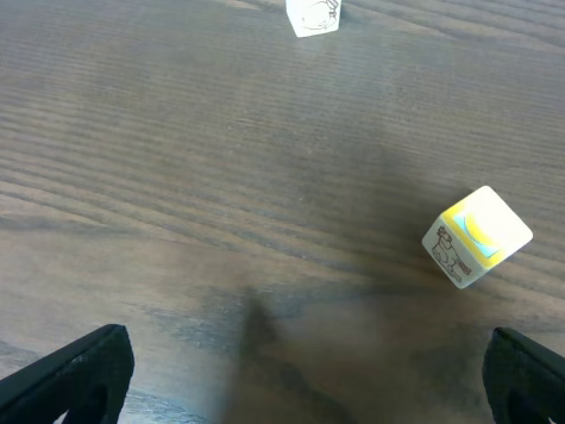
Wider than 20 mm? I mean the white block at [477, 234].
Answer: Yes
camera to the white block at [477, 234] distance pls
Report lengths in millimetres. Number only.
Answer: 162
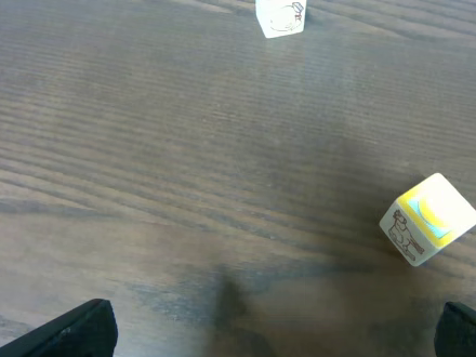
camera to the white block at [430, 216] distance pls
Report lengths in millimetres. Number only.
Answer: 162
